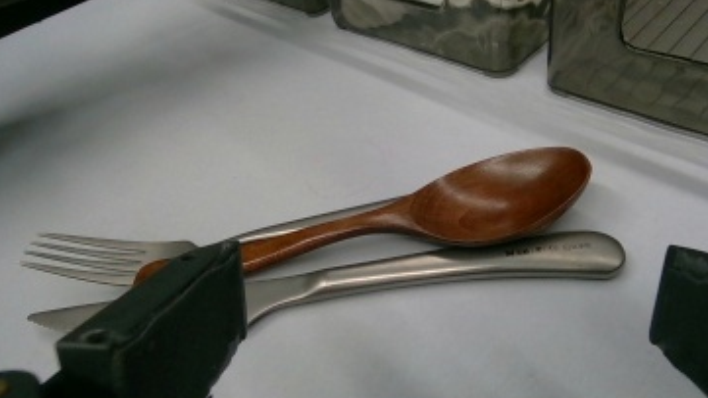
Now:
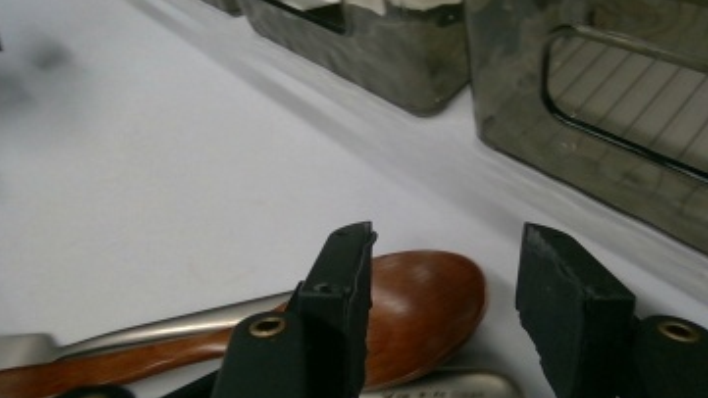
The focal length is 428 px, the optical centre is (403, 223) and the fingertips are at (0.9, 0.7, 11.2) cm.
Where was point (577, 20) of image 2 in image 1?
out of view
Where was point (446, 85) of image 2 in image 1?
[520, 50]
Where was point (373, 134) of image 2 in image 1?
[457, 91]
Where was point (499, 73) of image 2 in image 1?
[580, 20]
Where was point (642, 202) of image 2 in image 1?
[697, 118]
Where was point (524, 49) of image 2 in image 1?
out of view
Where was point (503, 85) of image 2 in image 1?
[582, 31]
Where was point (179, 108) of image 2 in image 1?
[275, 81]
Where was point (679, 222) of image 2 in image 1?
out of view
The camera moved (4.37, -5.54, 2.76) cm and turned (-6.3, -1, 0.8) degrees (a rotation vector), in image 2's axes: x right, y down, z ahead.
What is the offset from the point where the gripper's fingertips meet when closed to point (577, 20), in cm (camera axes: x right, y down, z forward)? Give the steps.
Match in image 1: out of view, so can't triangulate
Estimated depth ≈ 10.2 cm
Right of the camera = (x − centre x) × depth / focal length = (577 − 403) × 10.2 / 428 = 4.1 cm
Down from the camera = (y − centre y) × depth / focal length = (20 − 223) × 10.2 / 428 = -4.8 cm
From the fingertips = (right, down, depth) − fingertips = (4.1, -4.8, 10.2) − (0.9, 0.7, 11.2) = (3.2, -5.5, -1.0) cm
Between the fingers? no
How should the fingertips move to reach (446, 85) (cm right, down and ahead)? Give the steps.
Match in image 1: (520, 50)
Lens distortion: small
With the camera's turn undone = (520, 50) rotated by (6.3, 1, -0.8) degrees = (532, -10)
Parallax in y = -10 − 85 = -95 px
Pixels from centre = -10 − 223 = -233 px
Depth = (focal length × move down − pixels from centre × move ahead) / parallax = (428 × (-5.54) − (-233) × 2.76) / (-95) = (-2371.12 − (-643.08)) / (-95) = -1728.04 / (-95) = 18.2 cm
Right of the camera = (x − centre x) × depth / focal length = (446 − 403) × 18.2 / 428 = 1.8 cm
Down from the camera = (y − centre y) × depth / focal length = (85 − 223) × 18.2 / 428 = -5.9 cm
From the fingertips = (right, down, depth) − fingertips = (1.8, -5.9, 18.2) − (0.9, 0.7, 11.2) = (0.9, -6.6, 7.0) cm
Between the fingers? no
